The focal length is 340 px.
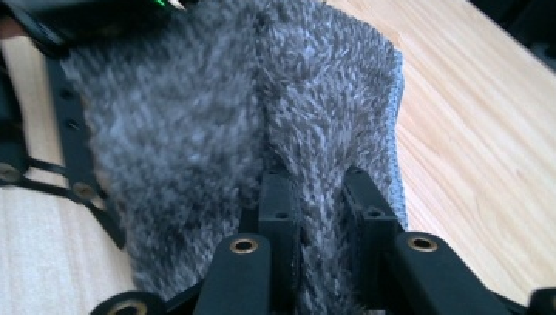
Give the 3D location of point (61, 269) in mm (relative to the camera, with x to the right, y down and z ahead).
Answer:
(-113, 59, 175)

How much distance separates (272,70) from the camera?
11.8 cm

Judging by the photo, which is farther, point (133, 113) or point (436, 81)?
point (436, 81)

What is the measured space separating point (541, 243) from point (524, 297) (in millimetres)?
54

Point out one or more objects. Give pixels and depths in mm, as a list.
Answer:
- grey fuzzy cloth [212,121]: 104 mm

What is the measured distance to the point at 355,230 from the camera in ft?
0.26

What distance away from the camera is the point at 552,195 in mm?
280

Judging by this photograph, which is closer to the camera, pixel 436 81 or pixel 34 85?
pixel 34 85

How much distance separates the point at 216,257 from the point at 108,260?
14.7 cm

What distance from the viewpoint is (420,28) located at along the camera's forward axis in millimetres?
393

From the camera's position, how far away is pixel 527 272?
23.0 centimetres

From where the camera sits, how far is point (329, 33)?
0.14 m

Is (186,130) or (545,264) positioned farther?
(545,264)

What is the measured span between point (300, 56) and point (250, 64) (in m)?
0.02

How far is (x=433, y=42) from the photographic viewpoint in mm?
381

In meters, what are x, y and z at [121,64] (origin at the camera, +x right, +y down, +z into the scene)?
(-0.049, -0.029, 0.107)

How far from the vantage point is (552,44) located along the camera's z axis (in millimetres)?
1693

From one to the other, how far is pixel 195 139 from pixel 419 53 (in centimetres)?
33.4
